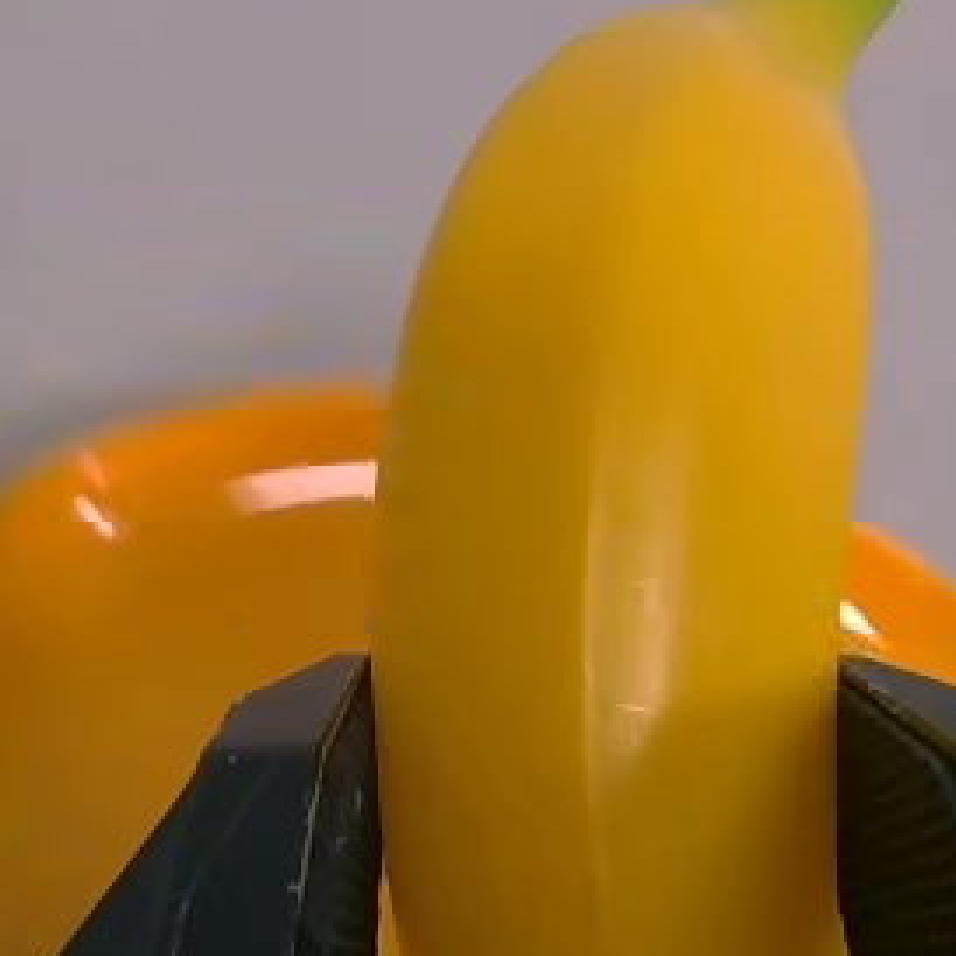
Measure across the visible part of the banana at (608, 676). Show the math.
True span ≈ 3.2 cm
Edges: (377, 684), (835, 669)
Span in the image = √((835 − 377)² + (684 − 669)²) = 458 px
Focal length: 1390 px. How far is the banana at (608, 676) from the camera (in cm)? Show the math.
Distance = focal length × true span / span in the image = 1390 × 3.2 / 458 = 9.7 cm
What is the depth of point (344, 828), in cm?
8.3
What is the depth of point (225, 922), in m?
0.069
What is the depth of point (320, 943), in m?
0.071
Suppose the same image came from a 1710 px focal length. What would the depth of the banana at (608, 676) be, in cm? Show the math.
Distance = focal length × true span / span in the image = 1710 × 3.2 / 458 = 11.9 cm
